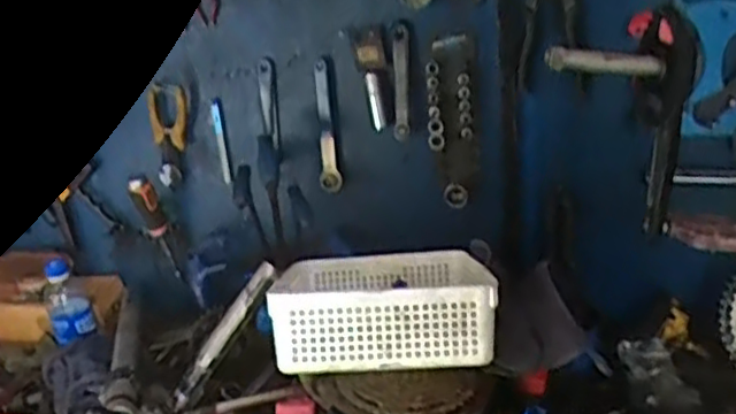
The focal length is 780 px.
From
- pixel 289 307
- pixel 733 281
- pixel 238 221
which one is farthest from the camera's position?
pixel 238 221

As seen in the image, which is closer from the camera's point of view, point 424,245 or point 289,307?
point 289,307

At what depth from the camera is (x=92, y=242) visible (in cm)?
129.0

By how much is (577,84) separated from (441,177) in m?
0.268

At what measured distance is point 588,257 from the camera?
1.118m

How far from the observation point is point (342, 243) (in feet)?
3.922

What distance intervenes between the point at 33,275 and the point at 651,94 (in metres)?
0.966

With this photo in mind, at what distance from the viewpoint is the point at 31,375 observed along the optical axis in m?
1.176

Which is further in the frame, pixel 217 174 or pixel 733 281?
pixel 217 174

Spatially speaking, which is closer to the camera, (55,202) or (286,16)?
(286,16)

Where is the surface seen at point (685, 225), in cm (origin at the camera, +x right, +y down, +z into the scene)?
(34.8, 2.1, 85.5)

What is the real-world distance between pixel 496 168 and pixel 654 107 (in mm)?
318

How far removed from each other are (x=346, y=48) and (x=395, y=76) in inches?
3.12

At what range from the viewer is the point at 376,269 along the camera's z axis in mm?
1122

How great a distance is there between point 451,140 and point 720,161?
370 millimetres

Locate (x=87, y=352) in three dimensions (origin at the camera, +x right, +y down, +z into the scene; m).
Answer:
(-0.384, 0.200, 1.073)

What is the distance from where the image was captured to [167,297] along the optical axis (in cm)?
129.0

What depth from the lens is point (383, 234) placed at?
1.176 meters

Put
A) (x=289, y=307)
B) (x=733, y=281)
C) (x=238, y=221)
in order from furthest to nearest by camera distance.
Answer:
(x=238, y=221) > (x=733, y=281) > (x=289, y=307)

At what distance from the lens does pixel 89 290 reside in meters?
1.286

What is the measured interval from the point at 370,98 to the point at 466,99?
0.140 m

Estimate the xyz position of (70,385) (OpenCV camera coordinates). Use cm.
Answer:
(-39.8, 24.0, 104.8)

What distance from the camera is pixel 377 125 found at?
1121mm
